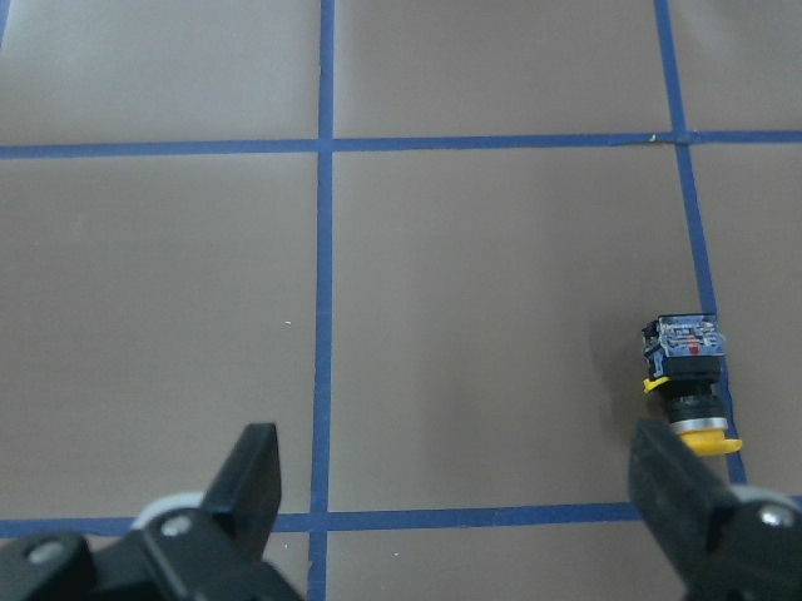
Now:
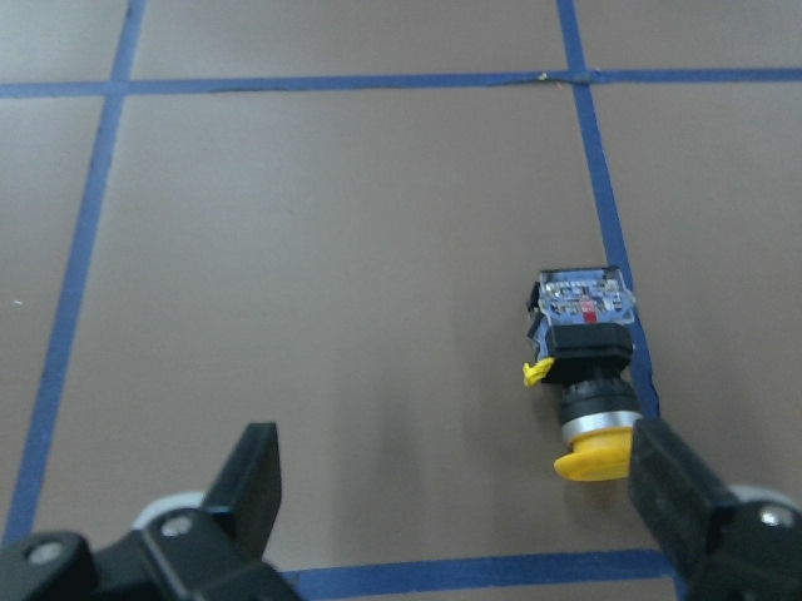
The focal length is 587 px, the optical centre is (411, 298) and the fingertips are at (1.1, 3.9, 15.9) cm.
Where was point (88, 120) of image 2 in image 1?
[308, 173]
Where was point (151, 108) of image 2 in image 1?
[354, 163]
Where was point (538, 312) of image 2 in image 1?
[656, 343]
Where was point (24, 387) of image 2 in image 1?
[305, 384]
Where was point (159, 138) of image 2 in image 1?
[364, 189]
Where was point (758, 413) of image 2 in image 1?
out of view
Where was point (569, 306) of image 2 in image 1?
[680, 342]
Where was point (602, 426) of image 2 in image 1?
[699, 427]
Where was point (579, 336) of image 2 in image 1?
[687, 364]
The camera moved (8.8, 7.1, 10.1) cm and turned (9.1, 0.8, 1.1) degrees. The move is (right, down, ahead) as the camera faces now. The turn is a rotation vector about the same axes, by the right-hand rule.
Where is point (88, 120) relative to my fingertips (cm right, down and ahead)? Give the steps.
Match in image 1: (308, 173)
Lens distortion: small
With the camera's turn undone = (308, 173) rotated by (-9.1, -0.8, -1.1) degrees = (300, 270)
Disparity in x = 300 − 88 = 212 px
Pixels from centre = 300 − 411 = -111 px
Depth = (focal length × move right − pixels from centre × move ahead) / disparity = (587 × 8.8 − (-111) × 10.1) / 212 = (5165.6 − (-1121.1)) / 212 = 6286.7 / 212 = 29.7 cm
Right of the camera = (x − centre x) × depth / focal length = (88 − 411) × 29.7 / 587 = -16.3 cm
Down from the camera = (y − centre y) × depth / focal length = (120 − 298) × 29.7 / 587 = -9.0 cm
Offset = (right, down, depth) − fingertips = (-16.3, -9.0, 29.7) − (1.1, 3.9, 15.9) = (-17.4, -12.9, 13.8) cm
Between the fingers? no
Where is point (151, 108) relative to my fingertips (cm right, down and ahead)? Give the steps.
Match in image 1: (354, 163)
Lens distortion: small
With the camera's turn undone = (354, 163) rotated by (-9.1, -0.8, -1.1) degrees = (345, 260)
Disparity in x = 345 − 151 = 194 px
Pixels from centre = 345 − 411 = -66 px
Depth = (focal length × move right − pixels from centre × move ahead) / disparity = (587 × 8.8 − (-66) × 10.1) / 194 = (5165.6 − (-666.6)) / 194 = 5832.2 / 194 = 30.1 cm
Right of the camera = (x − centre x) × depth / focal length = (151 − 411) × 30.1 / 587 = -13.3 cm
Down from the camera = (y − centre y) × depth / focal length = (108 − 298) × 30.1 / 587 = -9.7 cm
Offset = (right, down, depth) − fingertips = (-13.3, -9.7, 30.1) − (1.1, 3.9, 15.9) = (-14.4, -13.6, 14.2) cm
Between the fingers? no
